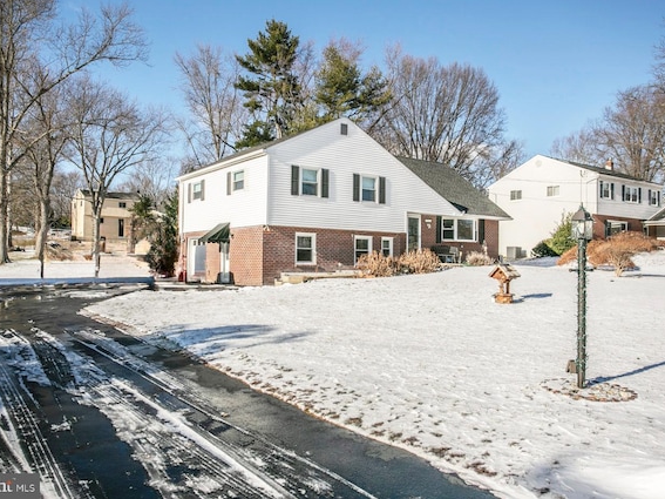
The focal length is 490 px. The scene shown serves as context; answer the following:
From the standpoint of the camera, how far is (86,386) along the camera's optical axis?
6.18 m

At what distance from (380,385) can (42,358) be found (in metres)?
5.26

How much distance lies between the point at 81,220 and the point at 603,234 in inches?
2441

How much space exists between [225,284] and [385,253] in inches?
290

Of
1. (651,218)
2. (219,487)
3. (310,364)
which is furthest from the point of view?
(651,218)

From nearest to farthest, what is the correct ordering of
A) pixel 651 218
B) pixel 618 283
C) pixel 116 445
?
pixel 116 445 < pixel 618 283 < pixel 651 218

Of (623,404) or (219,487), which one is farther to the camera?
(623,404)

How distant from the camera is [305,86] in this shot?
39569mm

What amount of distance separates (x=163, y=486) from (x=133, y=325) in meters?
7.66

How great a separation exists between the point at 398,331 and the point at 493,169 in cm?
4169

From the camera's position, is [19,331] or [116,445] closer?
[116,445]

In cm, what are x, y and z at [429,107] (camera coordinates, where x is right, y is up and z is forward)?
(859, 1254, 4341)

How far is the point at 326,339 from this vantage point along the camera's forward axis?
8.91 metres

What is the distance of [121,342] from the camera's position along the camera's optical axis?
29.5 feet

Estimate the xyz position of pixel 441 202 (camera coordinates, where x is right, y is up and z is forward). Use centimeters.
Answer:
(559, 241, 2521)

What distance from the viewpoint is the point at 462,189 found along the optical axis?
29.4 meters

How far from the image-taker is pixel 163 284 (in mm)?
21432

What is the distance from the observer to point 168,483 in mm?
3682

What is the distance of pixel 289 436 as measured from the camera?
470 centimetres

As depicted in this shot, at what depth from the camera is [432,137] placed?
43.5 meters

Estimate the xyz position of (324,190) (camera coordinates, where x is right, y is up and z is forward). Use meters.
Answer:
(-0.35, 2.46, 20.64)

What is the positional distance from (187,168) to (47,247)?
12946 mm

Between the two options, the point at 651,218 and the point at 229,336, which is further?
the point at 651,218
